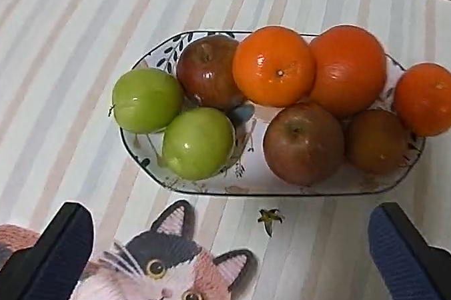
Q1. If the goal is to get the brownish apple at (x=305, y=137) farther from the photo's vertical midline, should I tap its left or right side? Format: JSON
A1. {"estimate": "left"}

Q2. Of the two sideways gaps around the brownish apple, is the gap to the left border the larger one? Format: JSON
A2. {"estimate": "yes"}

